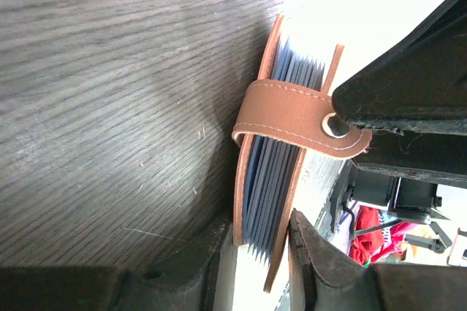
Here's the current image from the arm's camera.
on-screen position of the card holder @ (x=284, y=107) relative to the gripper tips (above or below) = above
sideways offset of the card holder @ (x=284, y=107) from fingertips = right by 10 mm
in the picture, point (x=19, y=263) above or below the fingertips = below
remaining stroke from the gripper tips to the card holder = 9 mm
